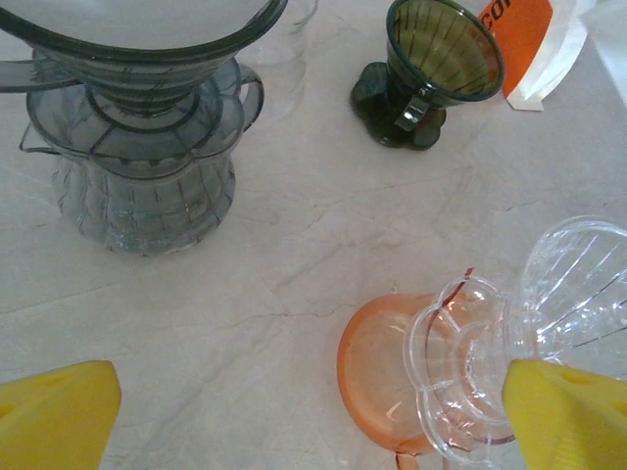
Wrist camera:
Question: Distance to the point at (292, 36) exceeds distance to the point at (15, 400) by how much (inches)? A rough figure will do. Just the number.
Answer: 11

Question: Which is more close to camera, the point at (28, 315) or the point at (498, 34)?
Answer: point at (28, 315)

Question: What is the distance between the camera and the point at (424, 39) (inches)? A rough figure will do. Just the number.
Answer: 13

